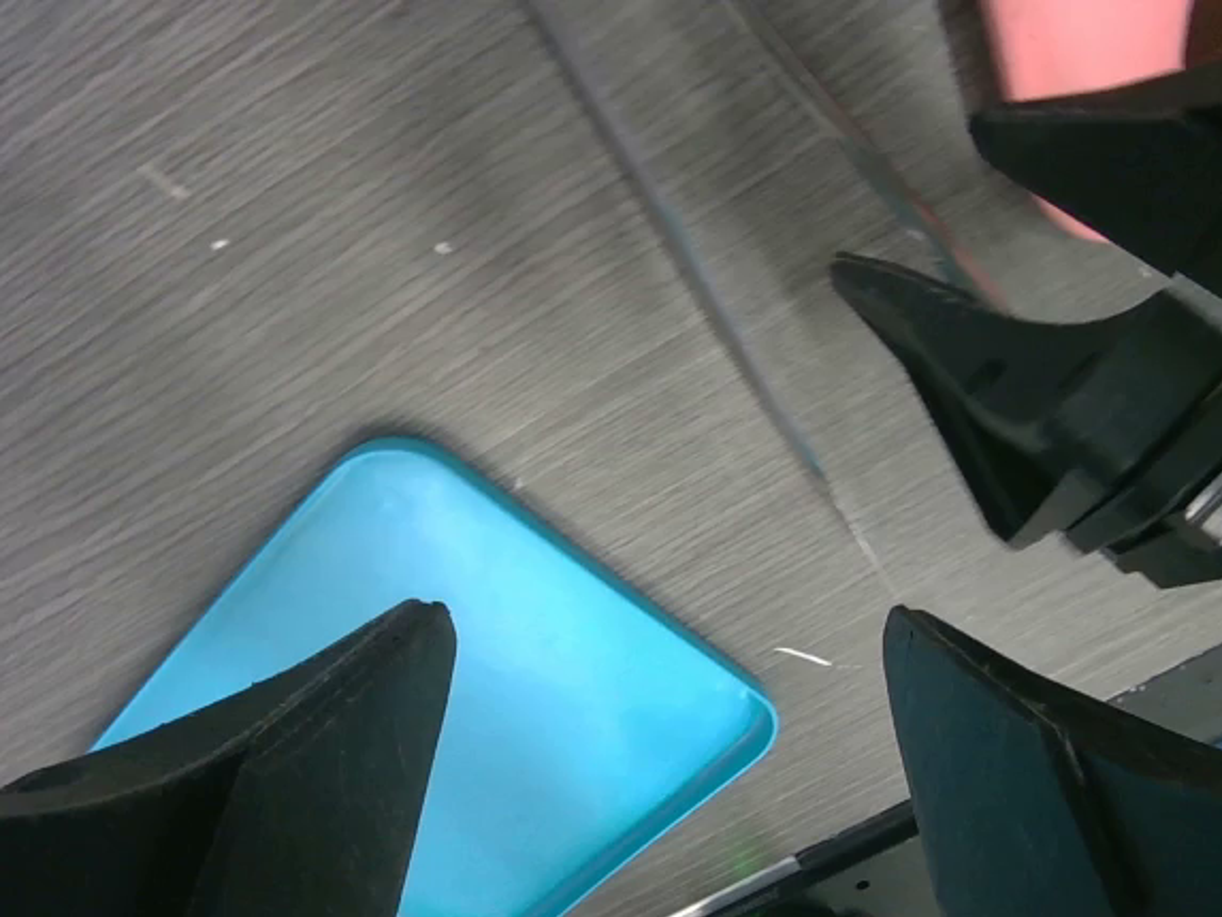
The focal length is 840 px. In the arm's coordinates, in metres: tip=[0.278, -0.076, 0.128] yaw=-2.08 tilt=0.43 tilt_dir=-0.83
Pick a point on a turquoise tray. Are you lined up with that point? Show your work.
Turquoise tray: at (593, 719)
Going straight down, the gripper lands at: (614, 403)
Offset right in the picture ≈ -0.011 m
Offset up in the picture ≈ -0.123 m
Picture right, in the arm's axes = (cos(yaw), sin(yaw)) = (cos(-2.08), sin(-2.08)) = (-0.487, -0.873)
Picture up, in the arm's axes = (-sin(yaw), cos(yaw)) = (0.873, -0.487)
Move = offset right · picture right + offset up · picture up = -0.011 · (-0.487, -0.873) + (-0.123) · (0.873, -0.487) = (-0.102, 0.070) m
Goal = tip + move = (0.278, -0.076) + (-0.102, 0.070) = (0.176, -0.006) m
Length of the move = √((-0.102)² + 0.070²) = 0.124 m
Lined up (within 0.02 m)? 0.124 ≥ 0.02, so no
